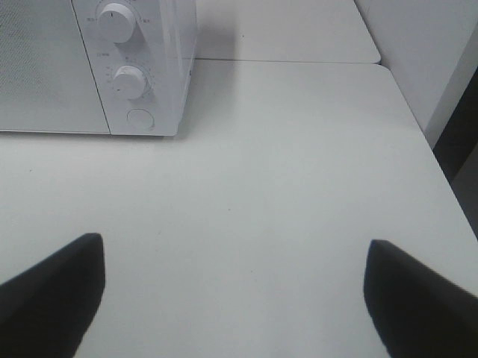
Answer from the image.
displacement to the round button near (x=116, y=20), fingertip origin, gripper axes
Give it in cm. Reply in plain English.
The round button near (x=116, y=20) is 12.0 cm left, 7.4 cm up and 32.2 cm forward.
What lateral offset do the fingertips have to make up to be aligned with the microwave near (x=90, y=66)? Give it in cm. Reply in plain English.
Maybe 17.1 cm left.
how about the microwave near (x=90, y=66), up or down from the gripper axis in the gripper cam? Reply in plain English.
Go up.
